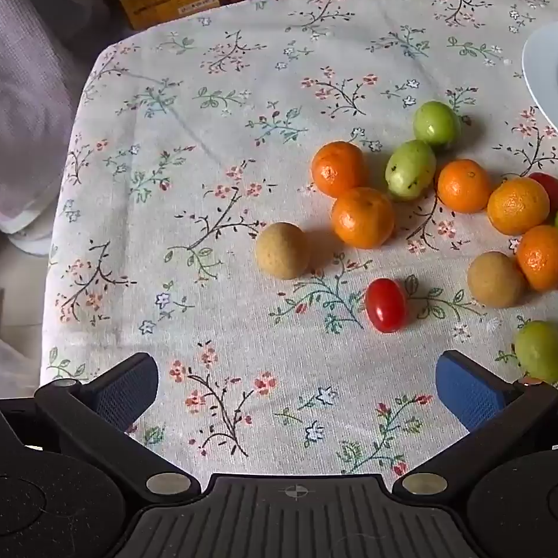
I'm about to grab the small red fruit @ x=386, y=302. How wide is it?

1.9 cm

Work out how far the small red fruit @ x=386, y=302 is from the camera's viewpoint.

19.9 cm

